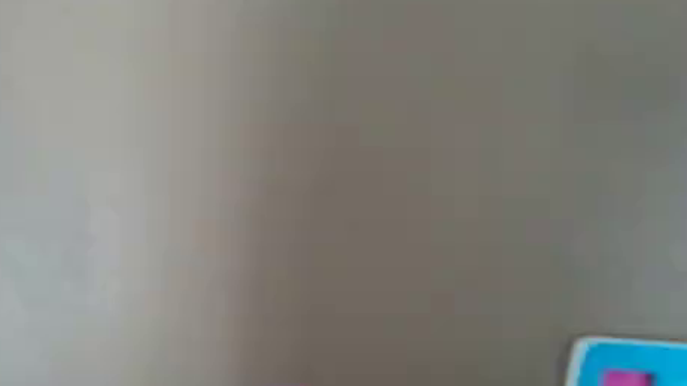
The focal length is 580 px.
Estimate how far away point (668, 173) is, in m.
0.249
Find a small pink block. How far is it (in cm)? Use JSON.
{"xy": [620, 385], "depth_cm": 26.0}
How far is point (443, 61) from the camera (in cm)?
24.0
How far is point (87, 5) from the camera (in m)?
0.235
